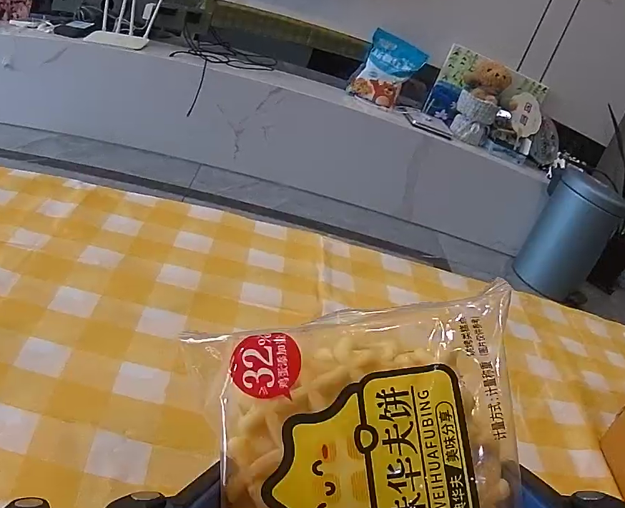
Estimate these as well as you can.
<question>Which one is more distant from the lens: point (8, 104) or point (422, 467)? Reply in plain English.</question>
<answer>Depth comparison of point (8, 104) and point (422, 467): the farther is point (8, 104).</answer>
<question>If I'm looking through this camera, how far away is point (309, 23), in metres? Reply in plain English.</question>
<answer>The z-distance from the camera to point (309, 23) is 1.68m.</answer>
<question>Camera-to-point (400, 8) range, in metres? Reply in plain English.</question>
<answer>Relative to the camera, point (400, 8) sits at a depth of 1.65m.</answer>
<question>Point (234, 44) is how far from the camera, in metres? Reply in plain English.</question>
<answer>The depth of point (234, 44) is 1.72m.</answer>
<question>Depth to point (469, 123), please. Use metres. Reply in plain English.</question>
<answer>The estimated depth of point (469, 123) from the camera is 1.70m.</answer>
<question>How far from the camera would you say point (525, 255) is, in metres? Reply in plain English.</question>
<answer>Point (525, 255) is at a depth of 1.67m.</answer>
